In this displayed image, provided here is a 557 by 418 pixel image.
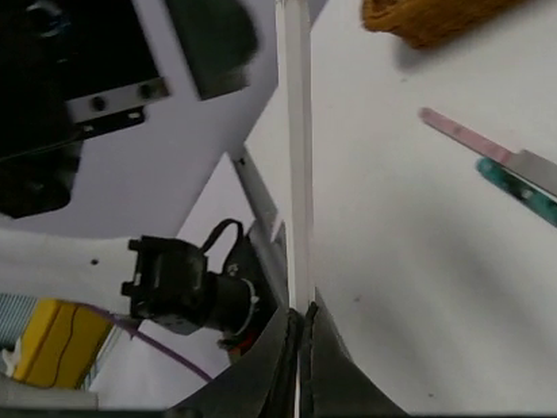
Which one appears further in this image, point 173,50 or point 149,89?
point 173,50

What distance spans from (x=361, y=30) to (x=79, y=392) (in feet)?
2.605

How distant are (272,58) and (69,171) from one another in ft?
1.580

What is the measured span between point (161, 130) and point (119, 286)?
1.114 ft

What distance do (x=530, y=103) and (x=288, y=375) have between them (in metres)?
0.357

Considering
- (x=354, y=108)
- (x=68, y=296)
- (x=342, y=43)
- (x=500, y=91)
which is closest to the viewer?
(x=500, y=91)

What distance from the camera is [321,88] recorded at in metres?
0.658

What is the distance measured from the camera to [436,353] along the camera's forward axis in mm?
377

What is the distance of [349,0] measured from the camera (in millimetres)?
669

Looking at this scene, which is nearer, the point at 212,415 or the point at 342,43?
the point at 212,415

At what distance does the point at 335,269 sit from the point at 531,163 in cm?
21.6

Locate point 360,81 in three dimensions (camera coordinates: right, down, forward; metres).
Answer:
(0.091, -0.139, 0.589)

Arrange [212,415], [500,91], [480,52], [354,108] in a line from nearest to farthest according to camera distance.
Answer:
1. [212,415]
2. [500,91]
3. [480,52]
4. [354,108]

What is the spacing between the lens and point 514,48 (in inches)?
16.26

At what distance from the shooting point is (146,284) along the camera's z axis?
1.698ft

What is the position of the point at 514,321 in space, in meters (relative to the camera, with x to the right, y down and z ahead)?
(0.156, 0.074, 0.332)

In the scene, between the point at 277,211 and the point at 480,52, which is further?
the point at 277,211

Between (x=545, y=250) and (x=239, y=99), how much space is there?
55.4 cm

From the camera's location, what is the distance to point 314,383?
8.7 cm

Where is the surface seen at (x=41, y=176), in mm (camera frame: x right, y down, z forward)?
(-142, -19, 335)

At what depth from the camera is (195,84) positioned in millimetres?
211

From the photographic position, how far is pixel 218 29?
6.99 inches

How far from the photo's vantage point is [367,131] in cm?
54.5
